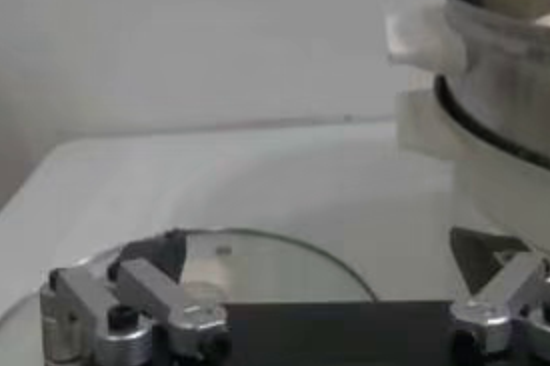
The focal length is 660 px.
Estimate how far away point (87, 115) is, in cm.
79.0
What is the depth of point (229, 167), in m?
0.699
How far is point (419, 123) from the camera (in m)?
0.430
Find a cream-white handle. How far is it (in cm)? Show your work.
Pixel: (425, 43)
Edges: (387, 40), (461, 40)
Span in pixels = 461 − 387 = 74 px
True span ≈ 4.4 cm
Distance = focal length × true span / span in pixels = 660 × 4.4 / 74 = 39.2 cm
